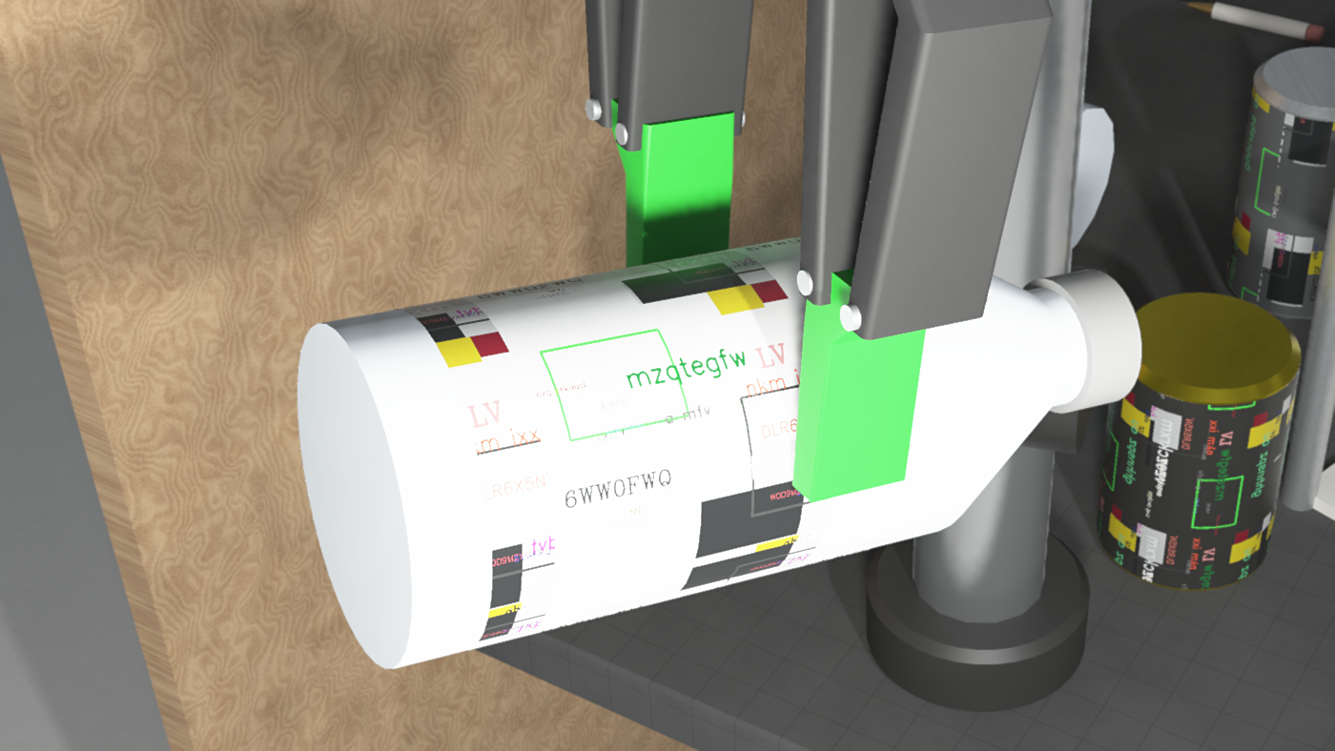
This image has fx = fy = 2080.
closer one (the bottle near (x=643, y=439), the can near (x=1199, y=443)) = bottle
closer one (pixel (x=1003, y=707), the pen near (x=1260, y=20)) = pixel (x=1003, y=707)
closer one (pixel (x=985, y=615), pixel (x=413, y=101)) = pixel (x=985, y=615)
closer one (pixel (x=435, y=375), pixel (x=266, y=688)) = pixel (x=435, y=375)
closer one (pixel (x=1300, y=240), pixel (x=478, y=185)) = pixel (x=1300, y=240)
